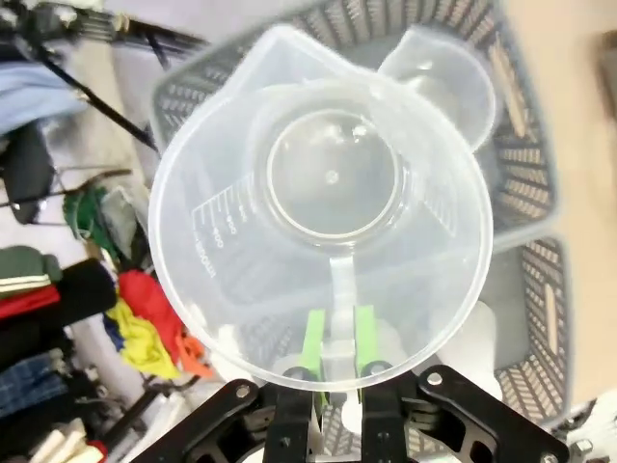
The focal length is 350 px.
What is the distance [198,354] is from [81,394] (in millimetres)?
1130

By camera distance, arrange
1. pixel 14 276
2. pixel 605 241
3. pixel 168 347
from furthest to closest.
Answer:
1. pixel 168 347
2. pixel 14 276
3. pixel 605 241

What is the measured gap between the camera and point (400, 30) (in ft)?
1.048

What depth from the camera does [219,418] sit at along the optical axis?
0.093 metres

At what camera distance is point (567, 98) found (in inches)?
11.75

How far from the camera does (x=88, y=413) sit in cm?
181.5

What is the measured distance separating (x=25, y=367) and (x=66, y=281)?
384 millimetres

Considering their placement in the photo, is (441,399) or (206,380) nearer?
(441,399)

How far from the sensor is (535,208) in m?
0.252

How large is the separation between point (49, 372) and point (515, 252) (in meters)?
1.221

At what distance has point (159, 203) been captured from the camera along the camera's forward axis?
0.283ft

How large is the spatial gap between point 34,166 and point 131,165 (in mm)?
477

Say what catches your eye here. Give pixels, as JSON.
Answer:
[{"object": "clear beaker", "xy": [327, 193]}]

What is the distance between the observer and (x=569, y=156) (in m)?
0.315

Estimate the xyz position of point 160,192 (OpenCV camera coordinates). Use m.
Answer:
(-0.039, -0.012, 0.086)

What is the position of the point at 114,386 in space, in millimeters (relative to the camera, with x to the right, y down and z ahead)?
(-1296, 983, 1907)

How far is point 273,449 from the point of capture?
0.262ft

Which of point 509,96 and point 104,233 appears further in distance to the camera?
point 104,233
